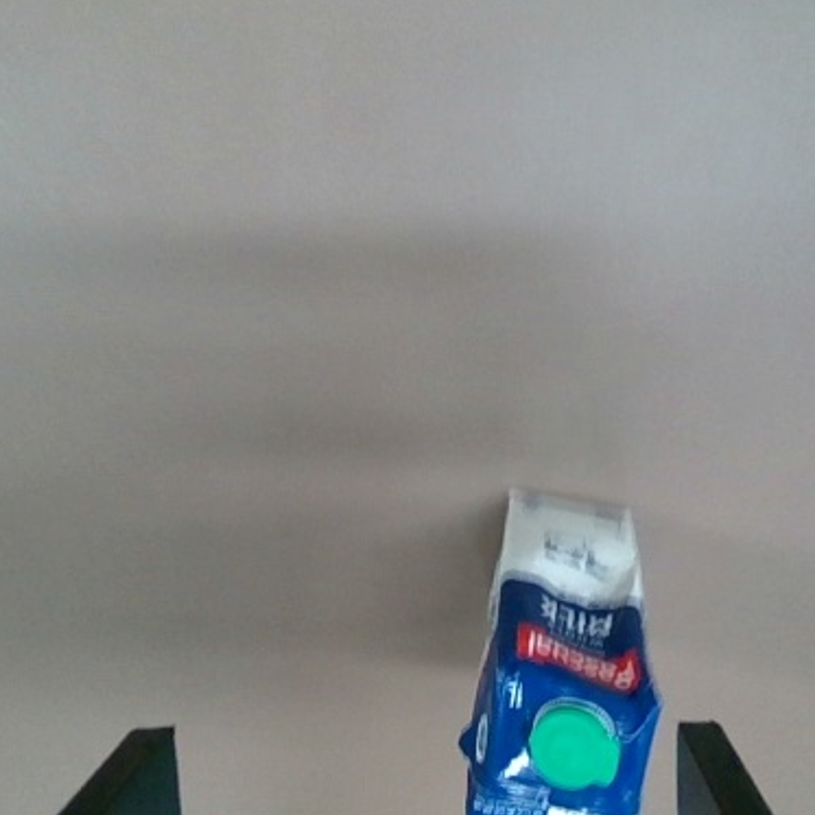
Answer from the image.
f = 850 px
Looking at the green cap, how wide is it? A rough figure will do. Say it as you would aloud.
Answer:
Thirty-six millimetres.
